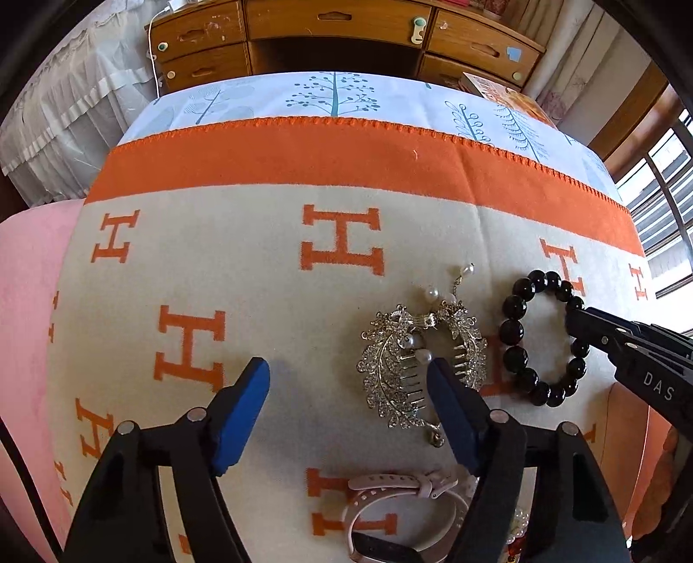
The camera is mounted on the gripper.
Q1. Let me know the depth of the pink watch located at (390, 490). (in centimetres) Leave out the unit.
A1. 9.8

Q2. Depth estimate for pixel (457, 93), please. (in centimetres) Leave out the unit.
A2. 21.9

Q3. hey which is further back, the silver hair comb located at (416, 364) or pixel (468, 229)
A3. pixel (468, 229)

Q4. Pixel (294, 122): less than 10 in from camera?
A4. yes

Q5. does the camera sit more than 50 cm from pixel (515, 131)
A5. no

